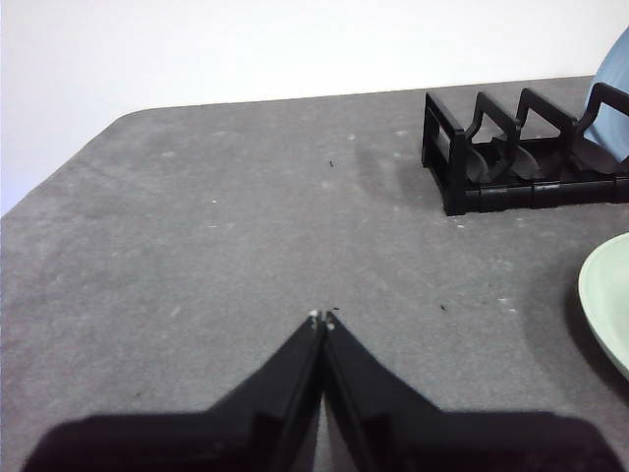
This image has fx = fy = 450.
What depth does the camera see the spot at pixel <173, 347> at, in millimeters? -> 287mm
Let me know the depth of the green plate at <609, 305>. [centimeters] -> 28.0cm
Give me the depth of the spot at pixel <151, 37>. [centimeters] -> 69.6cm
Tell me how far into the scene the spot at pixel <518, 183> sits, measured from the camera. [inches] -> 15.7in
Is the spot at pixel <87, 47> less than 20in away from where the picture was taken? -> no
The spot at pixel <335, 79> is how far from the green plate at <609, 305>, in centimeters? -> 56.9cm
